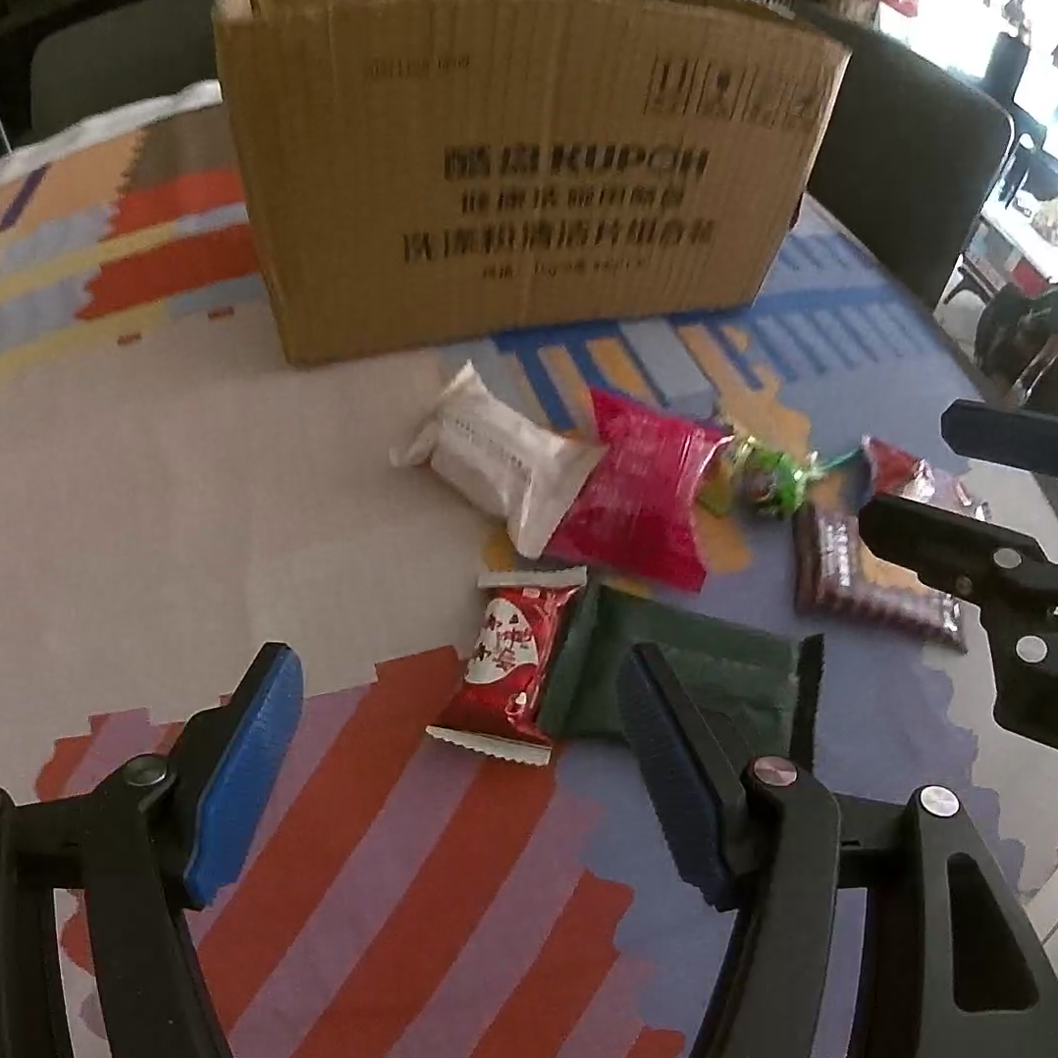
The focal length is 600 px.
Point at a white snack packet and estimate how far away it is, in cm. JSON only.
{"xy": [517, 471], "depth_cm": 19.3}
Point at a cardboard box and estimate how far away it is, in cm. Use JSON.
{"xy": [474, 147], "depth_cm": 17.4}
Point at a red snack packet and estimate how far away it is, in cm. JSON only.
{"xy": [632, 515], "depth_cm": 18.6}
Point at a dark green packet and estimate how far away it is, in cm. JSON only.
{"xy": [758, 679], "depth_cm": 16.8}
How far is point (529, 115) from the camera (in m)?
0.167
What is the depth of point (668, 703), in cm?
9.0
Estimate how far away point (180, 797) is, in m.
0.069
